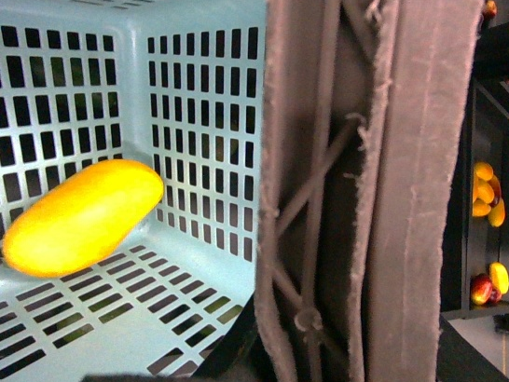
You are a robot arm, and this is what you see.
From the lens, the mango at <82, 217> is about 261 millimetres away.
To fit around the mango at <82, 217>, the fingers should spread 63 millimetres.
